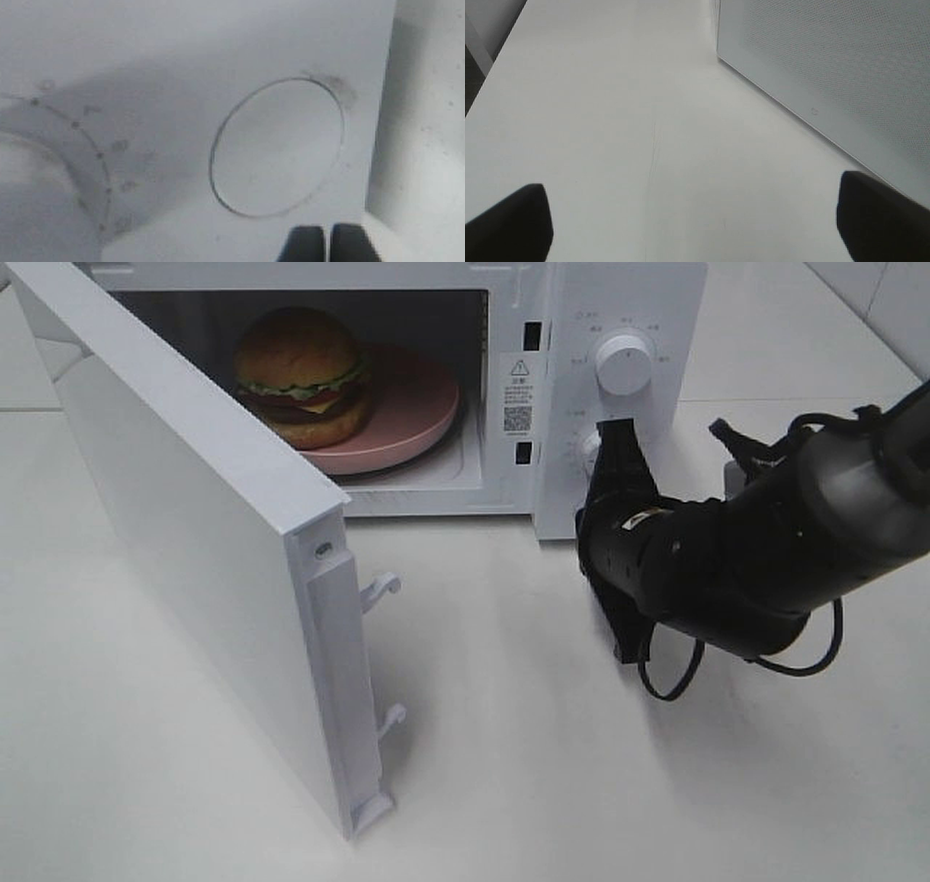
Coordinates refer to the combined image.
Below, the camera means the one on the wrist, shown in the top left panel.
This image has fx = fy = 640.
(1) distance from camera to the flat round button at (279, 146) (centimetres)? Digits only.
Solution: 14.5
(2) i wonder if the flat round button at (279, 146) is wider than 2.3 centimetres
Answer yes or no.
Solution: Yes.
